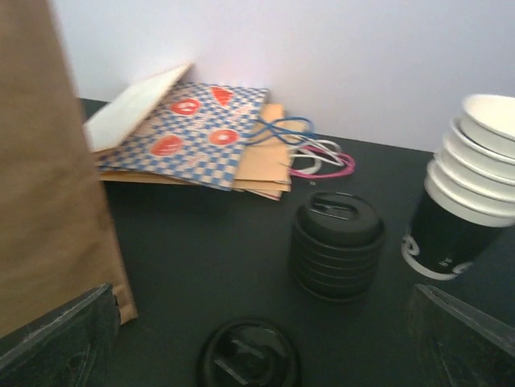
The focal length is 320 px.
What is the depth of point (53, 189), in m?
0.173
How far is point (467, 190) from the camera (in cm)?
25.7
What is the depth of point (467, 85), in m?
0.496
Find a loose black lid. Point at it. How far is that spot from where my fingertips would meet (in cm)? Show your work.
Where the fingertips would meet: pixel (263, 304), depth ≈ 9.6 cm
Loose black lid: pixel (249, 353), depth ≈ 24.6 cm
Ahead = object depth - fingertip depth = 24.6 - 9.6 = 15.0 cm
Right of the fingertips ≈ -0.7 cm
Down from the fingertips ≈ 9.1 cm
Distance = √(ahead² + right² + down²) = √(15.0² + (-0.7)² + 9.1²) = 17.6 cm
